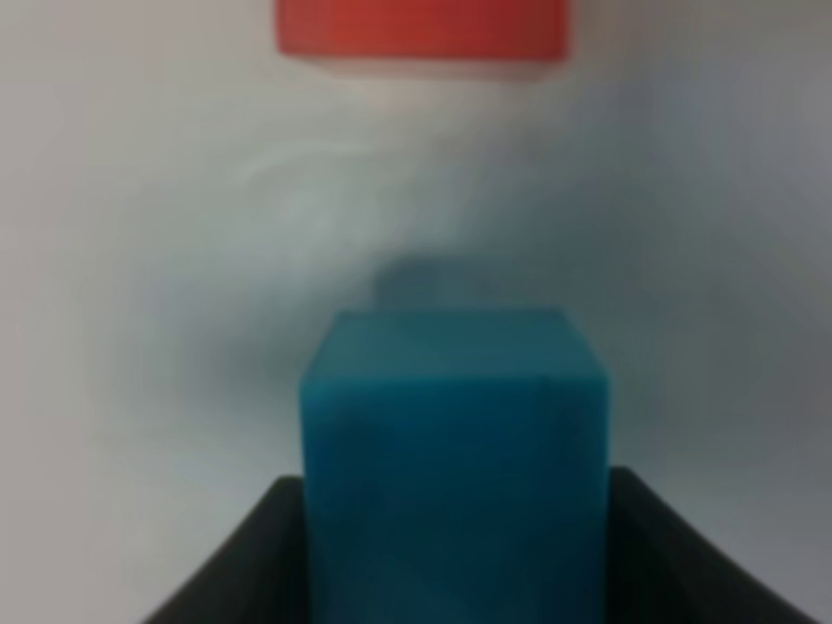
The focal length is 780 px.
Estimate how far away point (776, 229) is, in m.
0.15
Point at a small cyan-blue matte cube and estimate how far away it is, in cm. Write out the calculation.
Pixel: (455, 425)
Edges: (306, 467), (606, 467)
Size in the image = 606 - 306 = 300 px
True size ≈ 3.9 cm
Distance = focal length * true size / size in the image = 780 * 3.9 / 300 = 10.1 cm
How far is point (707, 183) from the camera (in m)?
0.15
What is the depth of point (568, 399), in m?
0.10
